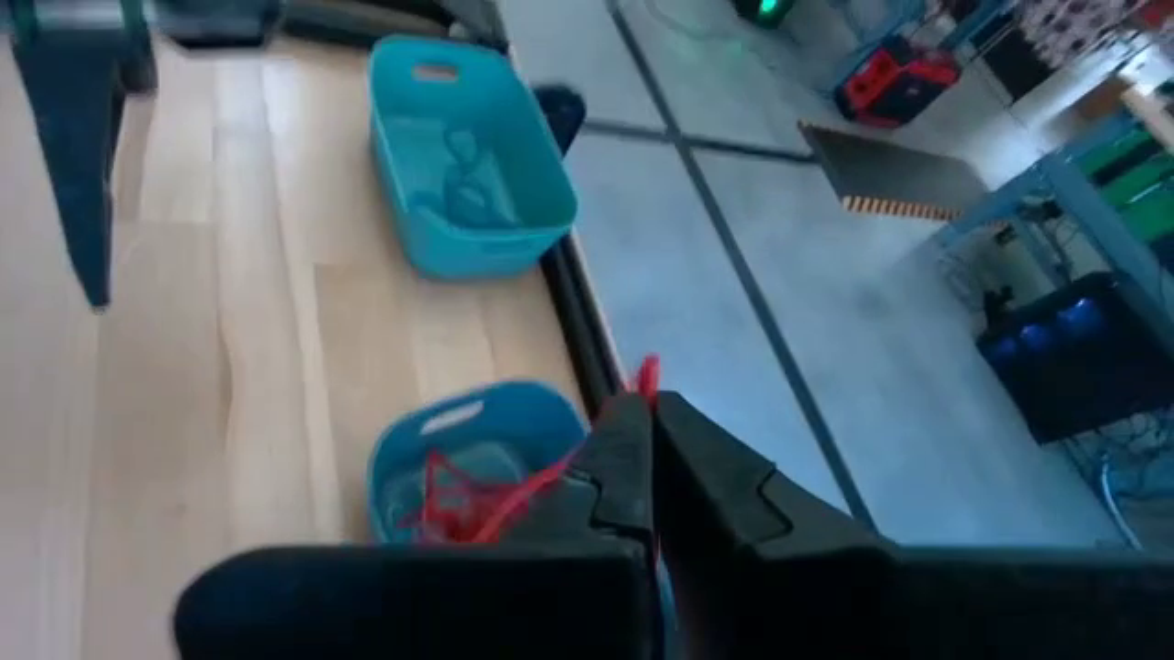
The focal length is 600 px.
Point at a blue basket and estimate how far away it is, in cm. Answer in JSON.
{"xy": [466, 149], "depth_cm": 43.0}
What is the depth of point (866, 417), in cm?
179.7
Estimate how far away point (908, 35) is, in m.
2.71
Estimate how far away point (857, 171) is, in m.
2.61
